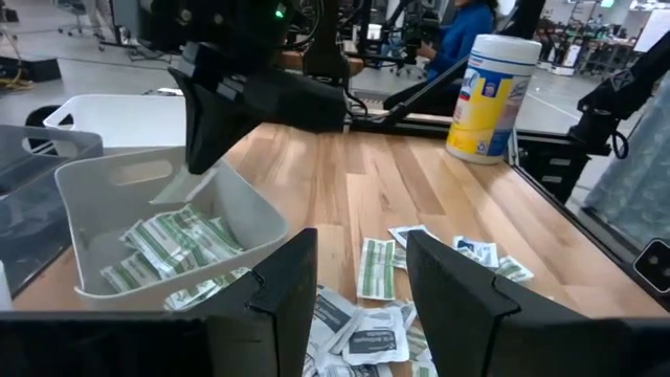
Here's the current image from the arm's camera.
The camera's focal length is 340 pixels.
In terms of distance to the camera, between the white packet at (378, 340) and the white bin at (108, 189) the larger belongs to the white bin.
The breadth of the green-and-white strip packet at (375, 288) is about 3.5 cm.
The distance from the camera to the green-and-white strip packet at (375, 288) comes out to 32.3 cm.
